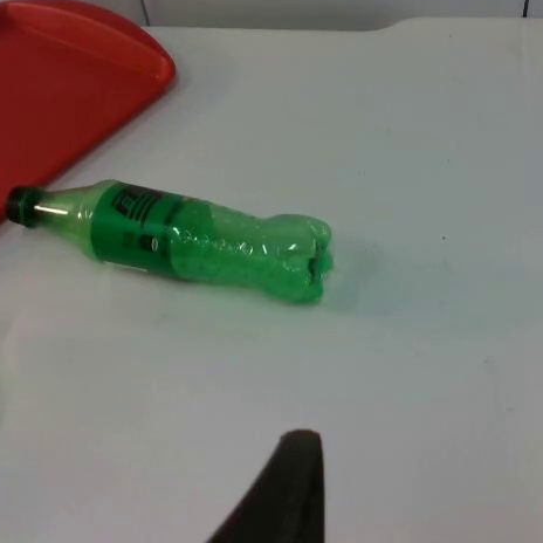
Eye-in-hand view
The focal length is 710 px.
the bottle seen at [174, 235] measured width	0.055 metres
length (the bottle seen at [174, 235])	0.237 metres
